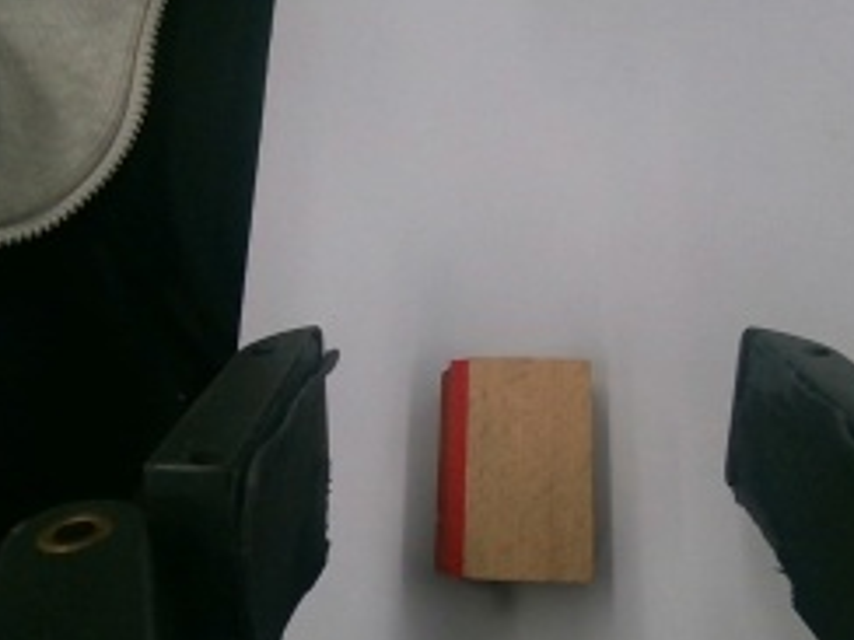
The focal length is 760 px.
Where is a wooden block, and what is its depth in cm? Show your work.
Position in the image: (519, 470)
Opposite edges: (514, 358), (514, 582)
Span in the image = 582 - 358 = 224 px
True span ≈ 3.5 cm
Depth = focal length · true span / span in the image = 760 · 3.5 / 224 = 11.9 cm
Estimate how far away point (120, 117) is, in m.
0.232
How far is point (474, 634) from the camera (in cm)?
13.0
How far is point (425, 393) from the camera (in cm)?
14.1
